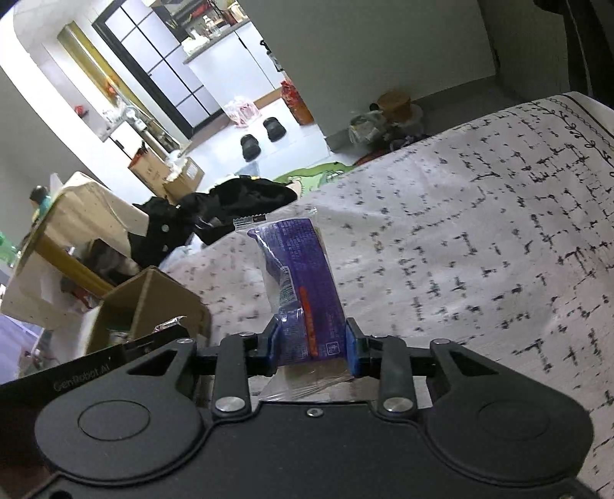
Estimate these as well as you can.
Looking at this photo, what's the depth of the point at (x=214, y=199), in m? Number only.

1.011

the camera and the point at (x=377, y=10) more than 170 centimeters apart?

no

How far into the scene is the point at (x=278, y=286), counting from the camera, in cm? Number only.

14.3

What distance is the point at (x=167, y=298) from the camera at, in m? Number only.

0.271

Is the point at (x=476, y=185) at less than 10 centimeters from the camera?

no

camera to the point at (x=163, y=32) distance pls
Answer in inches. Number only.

72.0

